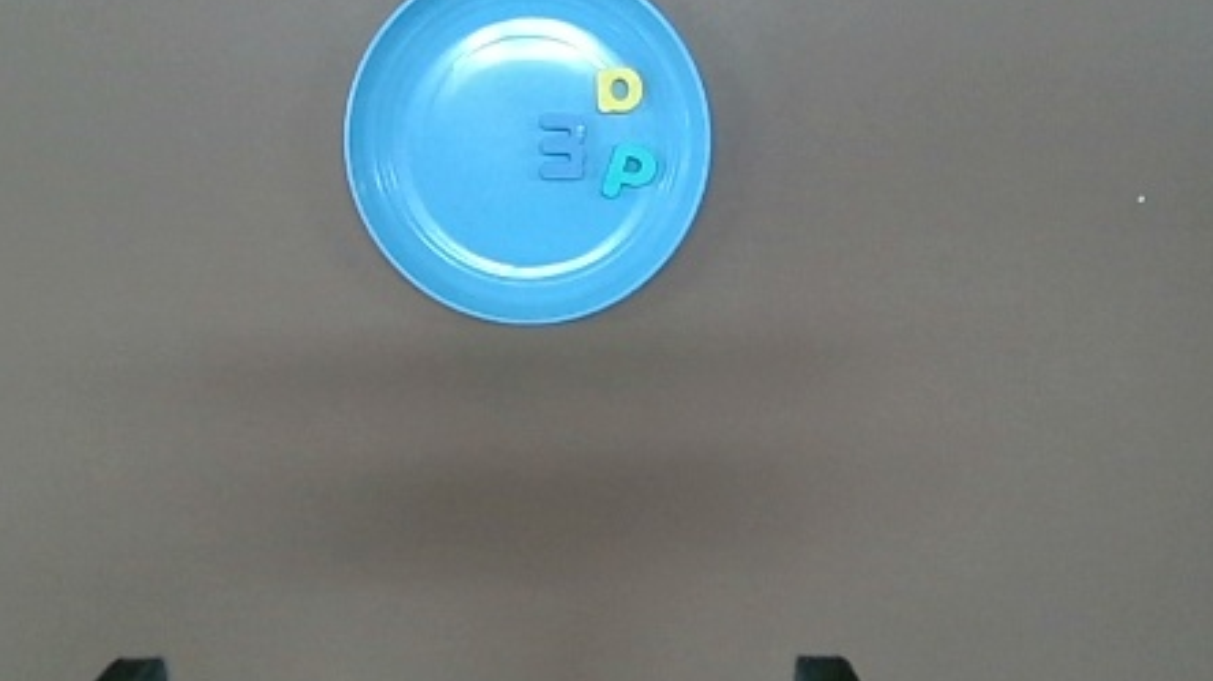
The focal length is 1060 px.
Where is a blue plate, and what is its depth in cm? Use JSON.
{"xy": [465, 173], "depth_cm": 58.7}
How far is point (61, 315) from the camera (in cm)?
60.7
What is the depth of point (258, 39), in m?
0.580
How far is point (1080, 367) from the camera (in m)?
0.615
